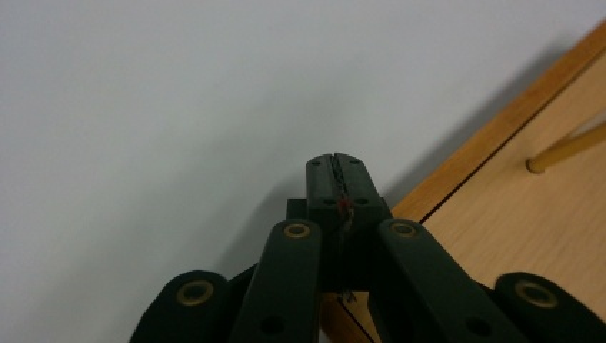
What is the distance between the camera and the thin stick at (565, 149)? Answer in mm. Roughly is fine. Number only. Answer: 110
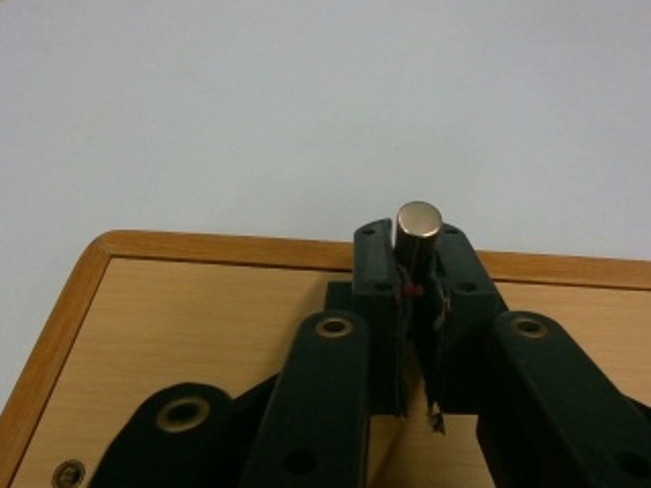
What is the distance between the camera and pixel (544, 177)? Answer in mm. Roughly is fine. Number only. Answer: 158
